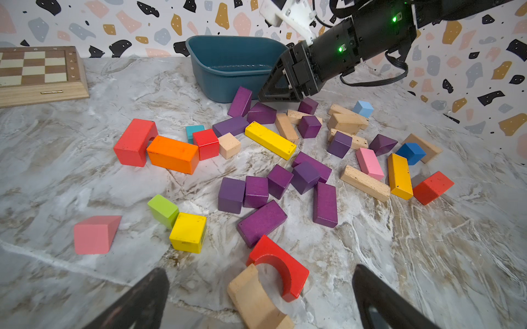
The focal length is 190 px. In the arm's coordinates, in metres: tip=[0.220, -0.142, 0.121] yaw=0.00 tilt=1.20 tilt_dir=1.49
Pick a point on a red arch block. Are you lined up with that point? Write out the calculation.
Red arch block: pixel (268, 254)
Going straight down, the gripper lands at: (240, 303)
Offset right in the picture ≈ 0.024 m
Offset up in the picture ≈ 0.038 m
Picture right, in the arm's axes = (cos(yaw), sin(yaw)) = (cos(0.00), sin(0.00)) = (1.000, 0.000)
Picture up, in the arm's axes = (-sin(yaw), cos(yaw)) = (0.000, 1.000)
Move = offset right * picture right + offset up * picture up = 0.024 * (1.000, 0.000) + 0.038 * (0.000, 1.000) = (0.024, 0.038) m
Goal = tip + move = (0.220, -0.142) + (0.024, 0.038) = (0.244, -0.104) m
Distance to move = sqrt(0.024^2 + 0.038^2) = 0.045 m
Lined up (within 0.02 m)? 0.045 >= 0.02, so no
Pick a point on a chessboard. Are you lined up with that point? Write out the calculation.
Chessboard: pixel (42, 74)
Going straight down, the gripper lands at: (240, 303)
Offset right in the picture ≈ -0.321 m
Offset up in the picture ≈ 0.264 m
Picture right, in the arm's axes = (cos(yaw), sin(yaw)) = (cos(0.00), sin(0.00)) = (1.000, 0.000)
Picture up, in the arm's axes = (-sin(yaw), cos(yaw)) = (0.000, 1.000)
Move = offset right * picture right + offset up * picture up = -0.321 * (1.000, 0.000) + 0.264 * (0.000, 1.000) = (-0.321, 0.264) m
Goal = tip + move = (0.220, -0.142) + (-0.321, 0.264) = (-0.101, 0.122) m
Distance to move = sqrt((-0.321)^2 + 0.264^2) = 0.416 m
Lined up (within 0.02 m)? 0.416 >= 0.02, so no
